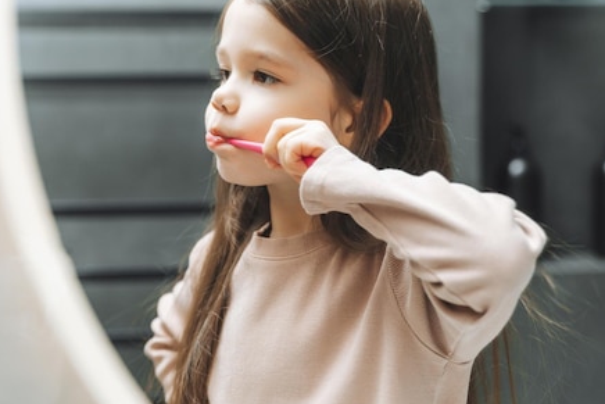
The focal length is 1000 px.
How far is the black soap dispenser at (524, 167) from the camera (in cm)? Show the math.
Edge pixels: (521, 126), (521, 211)
Physical size: about 12.0 cm
Apparent size = 211 - 126 = 85 px
Distance from the camera = focal length * physical size / apparent size = 1000 * 12.0 / 85 = 141.2 cm
